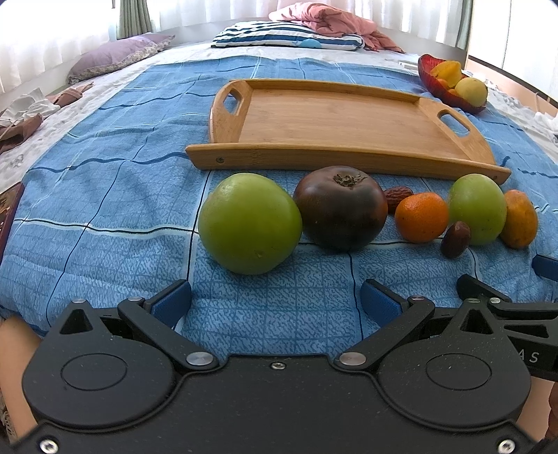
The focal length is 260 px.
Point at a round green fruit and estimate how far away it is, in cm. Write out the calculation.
Location: (250, 222)
Opposite edges: (212, 192), (286, 258)
Apparent size = √((286 - 212)² + (258 - 192)²) = 99 px
True size ≈ 5.4 cm
Distance = focal length × true size / apparent size = 260 × 5.4 / 99 = 14.2 cm
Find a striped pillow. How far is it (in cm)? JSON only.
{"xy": [243, 34], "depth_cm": 97.9}
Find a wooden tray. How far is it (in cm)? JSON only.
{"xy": [291, 125], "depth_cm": 30.2}
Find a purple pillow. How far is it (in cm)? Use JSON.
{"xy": [113, 56], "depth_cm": 86.8}
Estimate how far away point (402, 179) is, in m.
0.238
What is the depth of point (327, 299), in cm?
14.4
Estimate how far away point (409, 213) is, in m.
0.164
